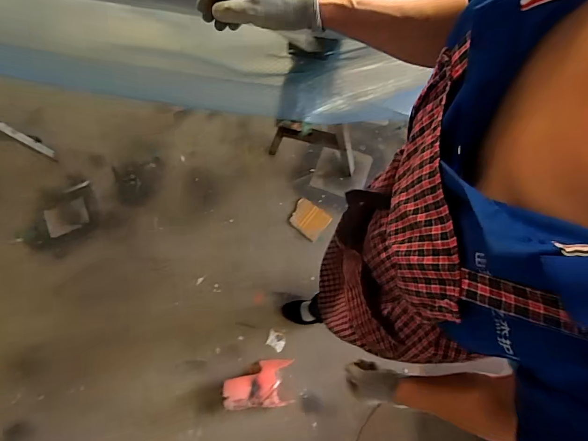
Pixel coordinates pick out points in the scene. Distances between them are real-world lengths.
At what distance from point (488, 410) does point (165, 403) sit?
3.841ft

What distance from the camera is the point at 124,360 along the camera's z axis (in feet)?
4.29

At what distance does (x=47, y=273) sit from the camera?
1441 mm

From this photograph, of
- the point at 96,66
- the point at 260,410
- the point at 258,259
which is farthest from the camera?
the point at 258,259

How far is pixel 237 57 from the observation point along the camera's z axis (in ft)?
3.15

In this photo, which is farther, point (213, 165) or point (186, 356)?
point (213, 165)

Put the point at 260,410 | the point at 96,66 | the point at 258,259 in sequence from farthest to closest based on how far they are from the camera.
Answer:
1. the point at 258,259
2. the point at 260,410
3. the point at 96,66

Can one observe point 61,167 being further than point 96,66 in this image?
Yes

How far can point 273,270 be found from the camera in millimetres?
1469

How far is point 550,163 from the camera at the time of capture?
0.20 metres

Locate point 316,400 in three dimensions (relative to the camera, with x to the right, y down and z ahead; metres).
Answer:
(0.081, 0.652, 1.313)

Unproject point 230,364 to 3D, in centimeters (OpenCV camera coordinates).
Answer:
(-23.5, 53.5, 134.5)

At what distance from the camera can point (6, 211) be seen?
150.4cm

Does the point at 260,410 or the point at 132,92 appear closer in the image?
the point at 132,92

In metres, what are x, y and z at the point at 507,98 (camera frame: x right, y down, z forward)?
(0.136, -0.078, 0.232)

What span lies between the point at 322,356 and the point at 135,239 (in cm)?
86.7

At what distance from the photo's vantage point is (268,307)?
1409 mm

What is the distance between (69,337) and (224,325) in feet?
1.89

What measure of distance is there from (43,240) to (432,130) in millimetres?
1649

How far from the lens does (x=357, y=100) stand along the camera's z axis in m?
0.89

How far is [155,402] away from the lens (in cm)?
127.8

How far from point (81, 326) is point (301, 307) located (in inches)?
32.81

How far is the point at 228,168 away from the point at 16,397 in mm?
1159
